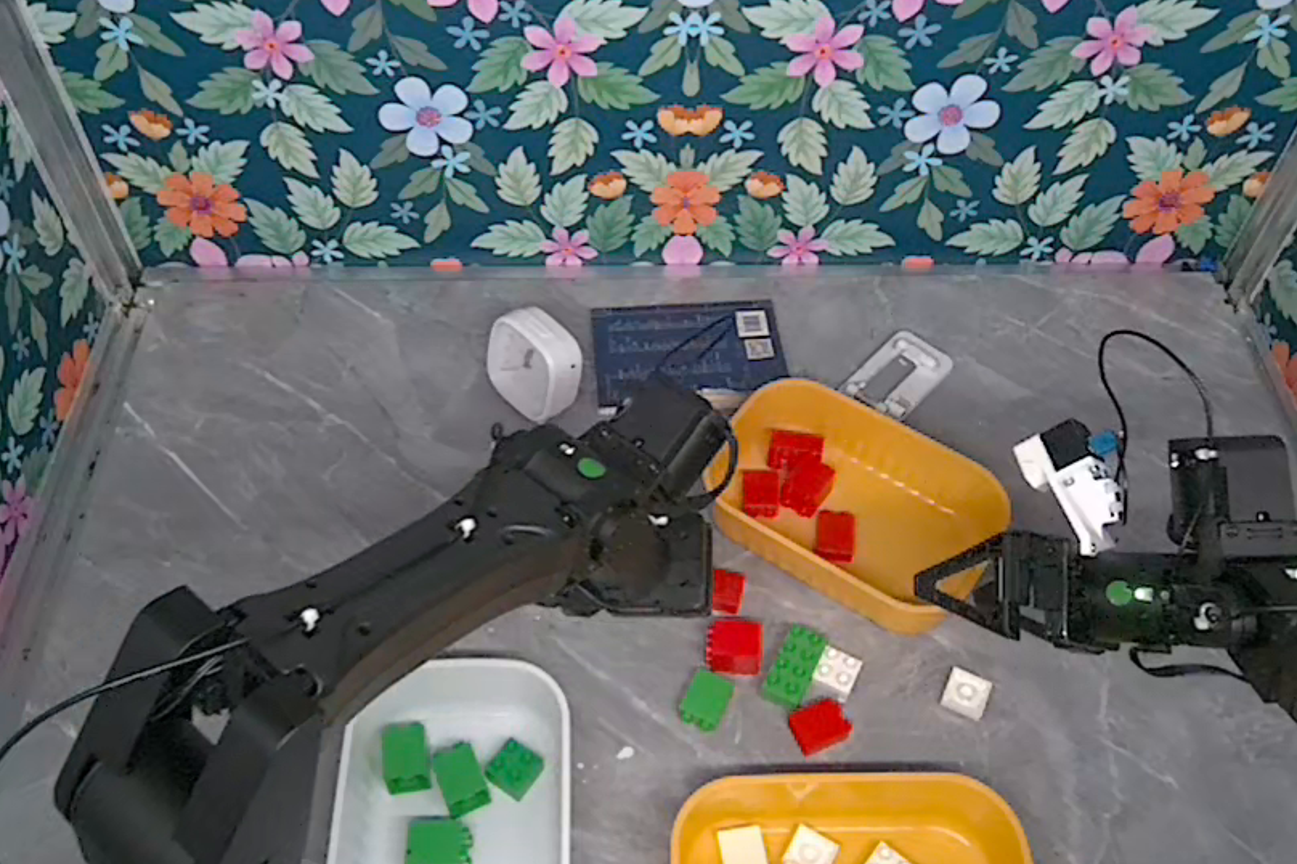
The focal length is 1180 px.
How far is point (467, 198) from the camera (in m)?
1.186
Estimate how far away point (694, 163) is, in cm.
115.6
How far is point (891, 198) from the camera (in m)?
1.189
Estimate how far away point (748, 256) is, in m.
1.240
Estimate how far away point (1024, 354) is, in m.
1.159
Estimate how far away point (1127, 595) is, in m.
0.714
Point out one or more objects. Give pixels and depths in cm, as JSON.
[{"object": "small white lego brick", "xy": [747, 859], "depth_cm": 84.0}, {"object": "red lego brick", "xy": [819, 726], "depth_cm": 91.1}, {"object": "green lego brick", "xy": [516, 766], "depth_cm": 87.8}, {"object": "green small lego brick", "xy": [705, 699], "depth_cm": 92.8}, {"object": "large green lego plate", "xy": [803, 651], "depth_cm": 94.2}, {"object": "white flat lego plate", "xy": [967, 694], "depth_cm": 92.6}]
